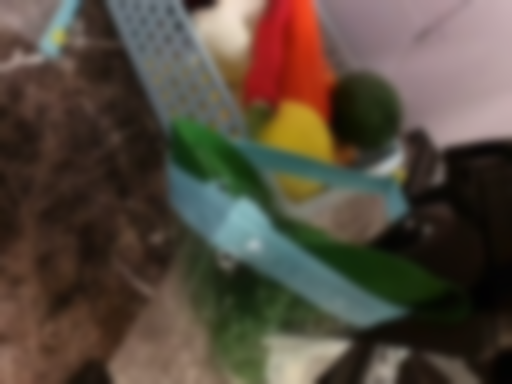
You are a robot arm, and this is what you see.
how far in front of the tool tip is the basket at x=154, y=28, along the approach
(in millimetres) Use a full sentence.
Only counting the approach direction, the basket at x=154, y=28 is forward of the fingertip plane by 293 mm.
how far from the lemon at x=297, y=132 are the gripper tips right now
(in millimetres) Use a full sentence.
From the fingertips, the distance to the lemon at x=297, y=132 comes to 235 mm.
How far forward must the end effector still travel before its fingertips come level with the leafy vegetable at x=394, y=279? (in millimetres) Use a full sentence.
Along the tool axis, the leafy vegetable at x=394, y=279 sits beyond the tool tip by 37 mm.
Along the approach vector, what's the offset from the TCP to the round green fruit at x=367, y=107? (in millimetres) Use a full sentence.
Looking down the gripper's axis, the fingertips are behind the round green fruit at x=367, y=107 by 311 mm.
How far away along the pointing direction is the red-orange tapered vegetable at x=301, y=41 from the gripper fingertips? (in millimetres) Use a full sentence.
The forward distance from the fingertips along the gripper's axis to the red-orange tapered vegetable at x=301, y=41 is 334 mm.
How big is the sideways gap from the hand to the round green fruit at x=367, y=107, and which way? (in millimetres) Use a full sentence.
Centering the tool tip on the round green fruit at x=367, y=107 calls for a sideways translation of 101 mm right.
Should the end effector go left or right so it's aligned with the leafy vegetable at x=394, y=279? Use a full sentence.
The side of the gripper that the leafy vegetable at x=394, y=279 is on is the right.
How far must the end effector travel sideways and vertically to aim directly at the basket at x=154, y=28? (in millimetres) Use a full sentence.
Aligning the claw with the basket at x=154, y=28 in the gripper frame takes 74 mm left and 17 mm up.
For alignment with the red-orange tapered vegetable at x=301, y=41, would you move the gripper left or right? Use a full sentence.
From the hand's current position, the red-orange tapered vegetable at x=301, y=41 is to the right.
